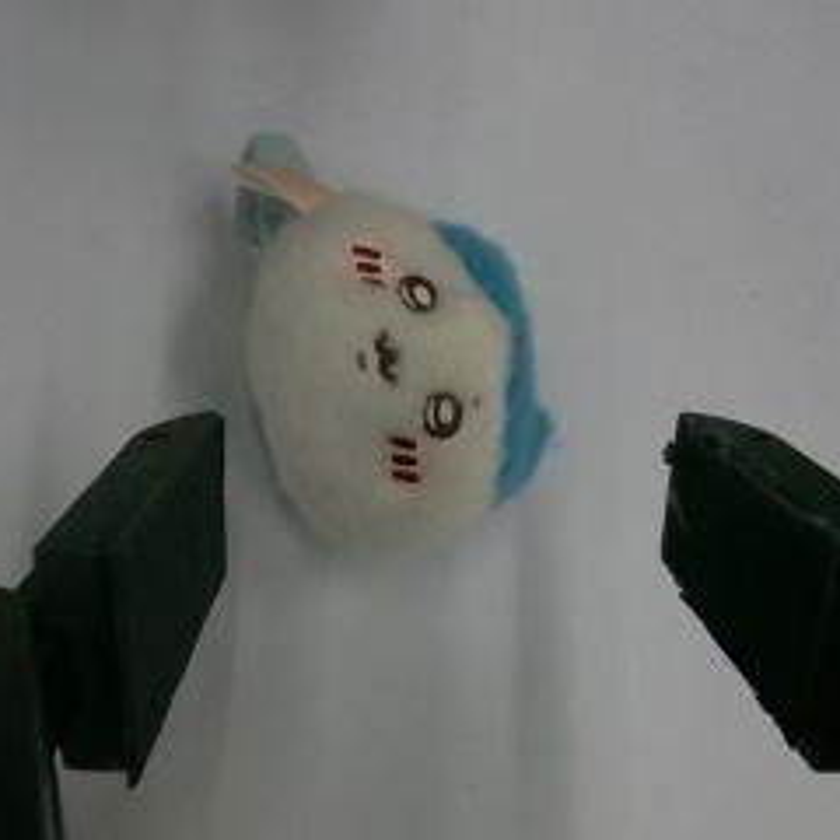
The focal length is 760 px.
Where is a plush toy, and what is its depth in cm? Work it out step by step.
Location: (404, 414)
Edge pixels: (355, 195), (430, 540)
Apparent span = √((430 - 355)² + (540 - 195)²) = 353 px
True span ≈ 6.1 cm
Distance = focal length · true span / apparent span = 760 · 6.1 / 353 = 13.1 cm
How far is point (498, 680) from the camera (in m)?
0.159
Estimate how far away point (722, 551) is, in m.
0.087
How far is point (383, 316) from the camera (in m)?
0.122
